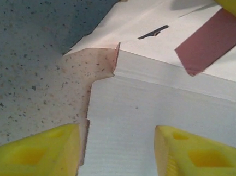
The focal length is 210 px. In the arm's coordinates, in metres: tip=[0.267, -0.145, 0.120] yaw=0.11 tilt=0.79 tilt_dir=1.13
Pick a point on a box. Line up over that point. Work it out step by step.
Box: at (157, 108)
Spot straight below the gripper: (60, 115)
Gap right in the image ≈ 0.106 m
Gap up in the image ≈ 0.004 m
Image right, in the arm's axes = (cos(yaw), sin(yaw)) = (cos(0.11), sin(0.11)) = (0.994, 0.110)
Image up, in the arm's axes = (-sin(yaw), cos(yaw)) = (-0.110, 0.994)
Move = gap right × image right + gap up × image up = 0.106 × (0.994, 0.110) + 0.004 × (-0.110, 0.994) = (0.105, 0.016) m
Goal = tip + move = (0.267, -0.145) + (0.105, 0.016) = (0.372, -0.129) m
Length of the move = √(0.105² + 0.016²) = 0.106 m
Lined up before the move (within 0.02 m)? 0.106 ≥ 0.02, so no
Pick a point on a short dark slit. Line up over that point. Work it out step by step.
Short dark slit: at (153, 32)
Spot straight below the gripper: (60, 115)
Gap right in the image ≈ 0.052 m
Gap up in the image ≈ 0.066 m
Image right, in the arm's axes = (cos(yaw), sin(yaw)) = (cos(0.11), sin(0.11)) = (0.994, 0.110)
Image up, in the arm's axes = (-sin(yaw), cos(yaw)) = (-0.110, 0.994)
Move = gap right × image right + gap up × image up = 0.052 × (0.994, 0.110) + 0.066 × (-0.110, 0.994) = (0.044, 0.071) m
Goal = tip + move = (0.267, -0.145) + (0.044, 0.071) = (0.311, -0.074) m
Length of the move = √(0.044² + 0.071²) = 0.084 m
Lined up before the move (within 0.02 m)? 0.084 ≥ 0.02, so no
